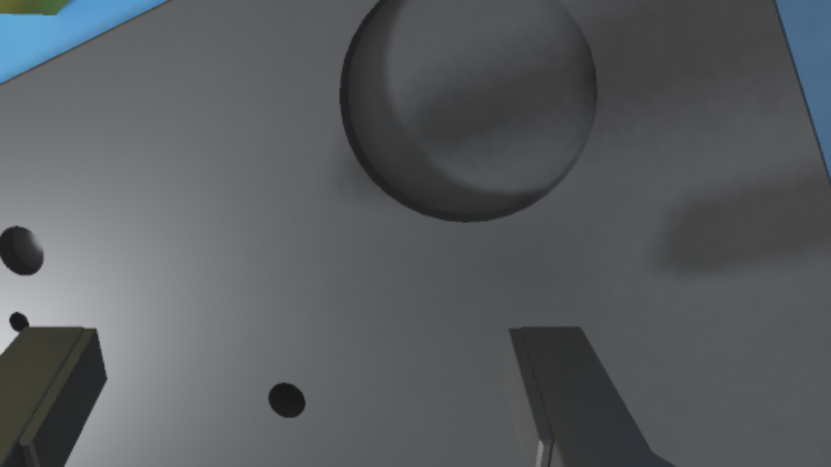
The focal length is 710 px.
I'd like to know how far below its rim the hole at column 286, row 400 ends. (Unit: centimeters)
0.7 cm
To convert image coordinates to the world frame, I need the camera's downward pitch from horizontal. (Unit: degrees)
72°
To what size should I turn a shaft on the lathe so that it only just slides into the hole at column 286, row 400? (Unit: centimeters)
0.8 cm
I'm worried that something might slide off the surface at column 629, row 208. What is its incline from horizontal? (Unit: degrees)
0°
